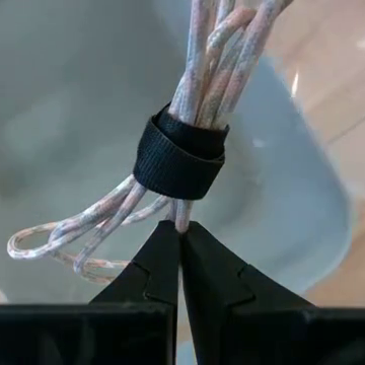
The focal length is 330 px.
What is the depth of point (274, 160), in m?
0.202
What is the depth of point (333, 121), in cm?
20.3
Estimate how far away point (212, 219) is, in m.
0.202
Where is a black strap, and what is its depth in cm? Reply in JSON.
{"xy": [180, 155], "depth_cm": 8.5}
